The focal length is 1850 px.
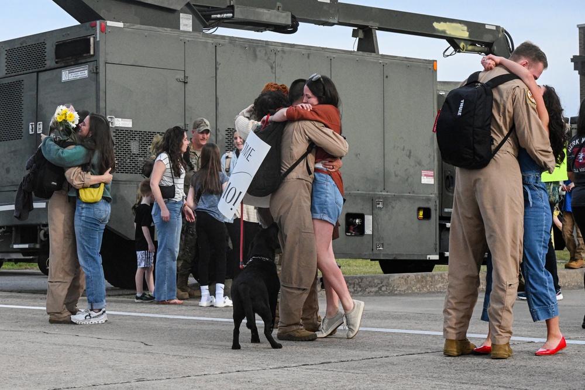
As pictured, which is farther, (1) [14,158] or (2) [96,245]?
(1) [14,158]

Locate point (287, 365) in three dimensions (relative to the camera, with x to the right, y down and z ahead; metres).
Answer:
(-0.03, 0.92, 10.00)

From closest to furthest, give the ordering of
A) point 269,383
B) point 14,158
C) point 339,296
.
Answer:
1. point 269,383
2. point 339,296
3. point 14,158

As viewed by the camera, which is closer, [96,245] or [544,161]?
[544,161]

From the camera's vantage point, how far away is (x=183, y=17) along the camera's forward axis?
21.7 meters

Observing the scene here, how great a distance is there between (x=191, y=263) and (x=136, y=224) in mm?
1034

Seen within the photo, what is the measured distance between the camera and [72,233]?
15.0m

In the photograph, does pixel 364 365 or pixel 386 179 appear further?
pixel 386 179

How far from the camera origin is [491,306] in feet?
34.5

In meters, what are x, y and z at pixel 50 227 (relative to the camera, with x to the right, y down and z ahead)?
(-1.96, 0.26, 14.99)

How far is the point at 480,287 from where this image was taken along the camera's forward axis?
74.8 feet

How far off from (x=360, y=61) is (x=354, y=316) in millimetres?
11696

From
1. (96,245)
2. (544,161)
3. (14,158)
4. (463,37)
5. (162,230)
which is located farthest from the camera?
(463,37)

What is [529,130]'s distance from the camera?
10422mm

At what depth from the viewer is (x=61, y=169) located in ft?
48.3

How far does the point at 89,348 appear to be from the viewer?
1141 cm

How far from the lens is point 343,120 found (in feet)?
77.2

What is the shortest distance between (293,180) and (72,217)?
341cm

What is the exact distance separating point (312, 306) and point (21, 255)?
11382 millimetres

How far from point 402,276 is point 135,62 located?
4.14 m

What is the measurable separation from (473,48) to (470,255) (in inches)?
722

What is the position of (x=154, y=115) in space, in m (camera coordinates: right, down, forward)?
(-1.55, -0.89, 20.70)

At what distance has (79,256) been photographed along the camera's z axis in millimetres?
14719
